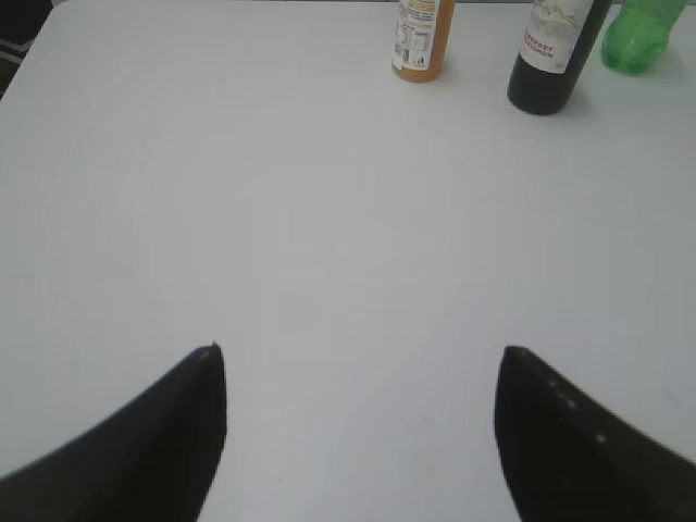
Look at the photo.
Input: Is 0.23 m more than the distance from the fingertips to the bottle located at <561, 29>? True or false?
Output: False
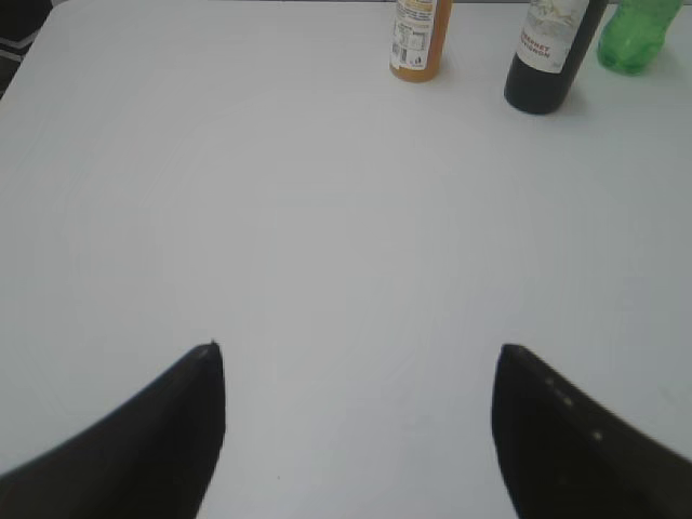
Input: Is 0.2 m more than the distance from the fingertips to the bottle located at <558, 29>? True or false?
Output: False
